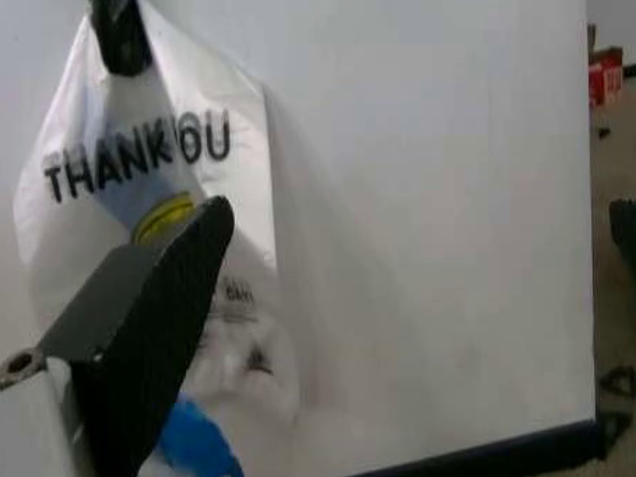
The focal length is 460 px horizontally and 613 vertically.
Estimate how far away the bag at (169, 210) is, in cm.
50.5
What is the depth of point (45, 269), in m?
0.494
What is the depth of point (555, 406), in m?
0.626
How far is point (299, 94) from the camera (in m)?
0.519
